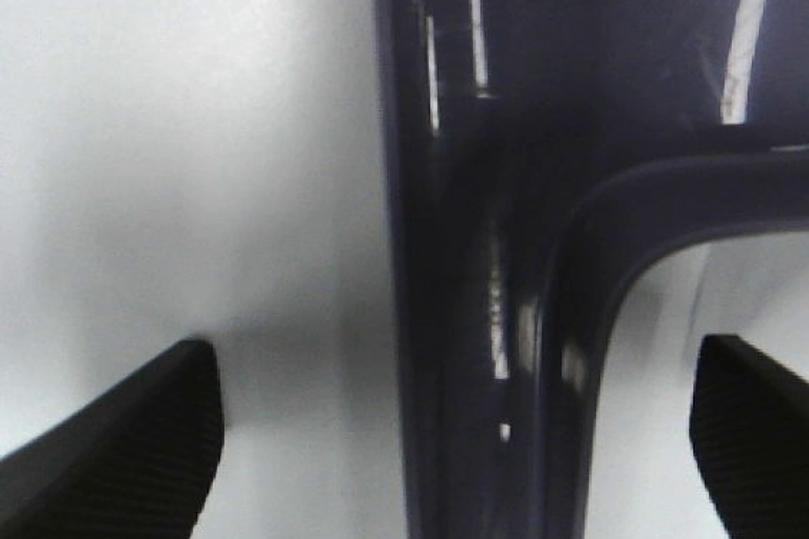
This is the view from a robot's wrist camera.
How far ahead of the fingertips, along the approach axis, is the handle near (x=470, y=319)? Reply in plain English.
Only counting the approach direction, the handle near (x=470, y=319) is forward of the fingertip plane by 0.6 centimeters.

